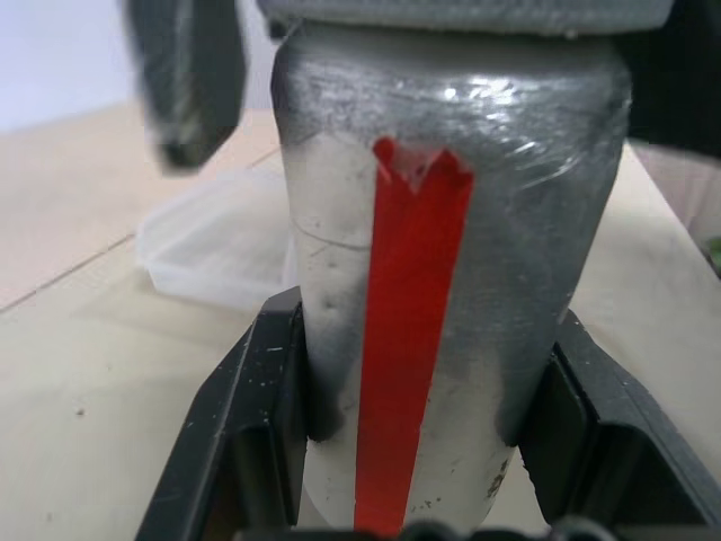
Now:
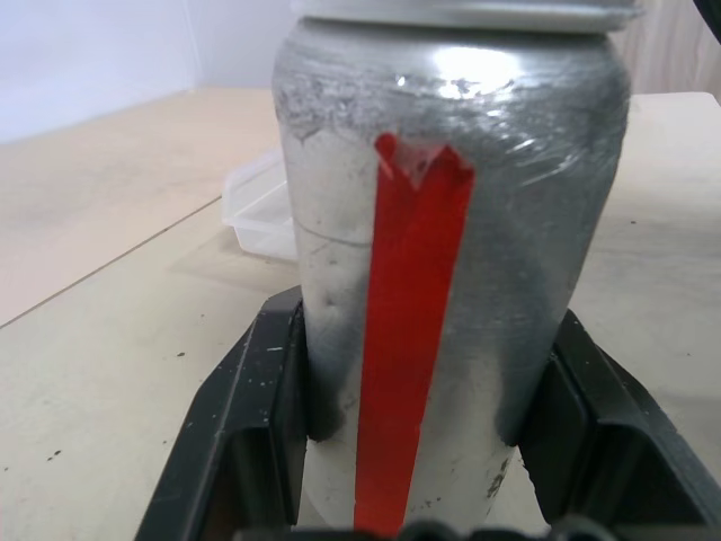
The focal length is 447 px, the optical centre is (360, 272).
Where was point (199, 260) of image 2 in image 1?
[109, 304]
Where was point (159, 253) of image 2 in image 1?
[64, 296]
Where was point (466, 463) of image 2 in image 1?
on the gripper
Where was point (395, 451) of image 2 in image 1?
on the gripper
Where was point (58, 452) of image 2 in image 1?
out of view
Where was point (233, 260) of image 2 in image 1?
[146, 304]
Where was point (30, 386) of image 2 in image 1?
out of view
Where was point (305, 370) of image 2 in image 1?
on the gripper
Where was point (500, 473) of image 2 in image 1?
on the gripper
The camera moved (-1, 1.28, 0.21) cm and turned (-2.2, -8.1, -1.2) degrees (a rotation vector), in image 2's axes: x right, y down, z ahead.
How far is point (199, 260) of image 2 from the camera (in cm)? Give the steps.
Match in image 1: (109, 304)
Lens distortion: small
With the camera's turn undone = (109, 304) rotated by (2.2, 8.1, 1.2) degrees = (186, 281)
Parallax in y = 281 - 260 = 21 px
Pixels from centre = 281 - 272 = 9 px
Depth = (focal length * move down - pixels from centre * move ahead) / parallax = (447 * 1.28 - 9 * 0.21) / 21 = (572.16 - 1.89) / 21 = 570.27 / 21 = 27.2 cm
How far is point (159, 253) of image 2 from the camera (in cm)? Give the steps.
Match in image 1: (64, 296)
Lens distortion: small
With the camera's turn undone = (64, 296) rotated by (2.2, 8.1, 1.2) degrees = (148, 273)
Parallax in y = 273 - 253 = 20 px
Pixels from centre = 273 - 272 = 1 px
Depth = (focal length * move down - pixels from centre * move ahead) / parallax = (447 * 1.28 - 1 * 0.21) / 20 = (572.16 - 0.21) / 20 = 571.95 / 20 = 28.6 cm
